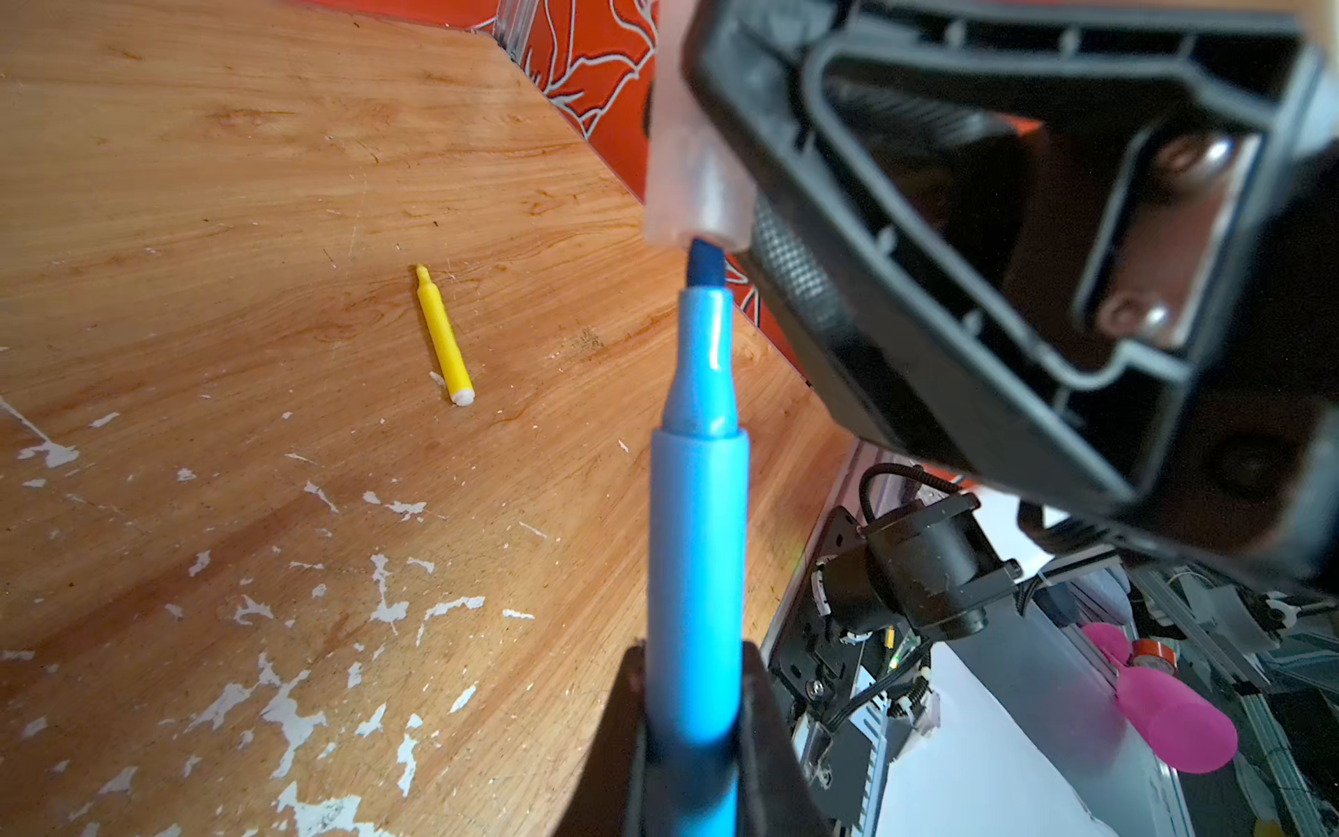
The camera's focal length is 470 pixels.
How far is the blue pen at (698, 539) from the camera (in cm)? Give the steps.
True size ≈ 1.4 cm
Edges: (650, 537), (745, 541)
Apparent size = √((745 - 650)² + (541 - 537)²) = 95 px
Distance = focal length · true size / apparent size = 470 · 1.4 / 95 = 6.9 cm
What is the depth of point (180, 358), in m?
0.260
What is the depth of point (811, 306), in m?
0.083
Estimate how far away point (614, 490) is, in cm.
36.6
